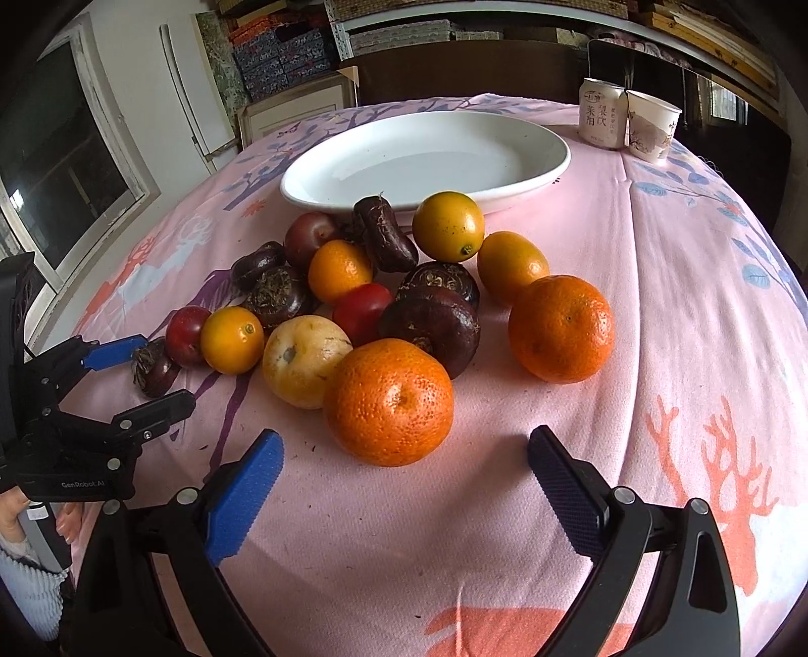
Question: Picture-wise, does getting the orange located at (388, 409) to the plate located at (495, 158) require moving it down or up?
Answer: Up.

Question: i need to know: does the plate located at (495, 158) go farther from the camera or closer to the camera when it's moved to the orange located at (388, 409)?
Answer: Closer.

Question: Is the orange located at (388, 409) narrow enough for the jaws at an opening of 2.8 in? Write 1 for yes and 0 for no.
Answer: 1

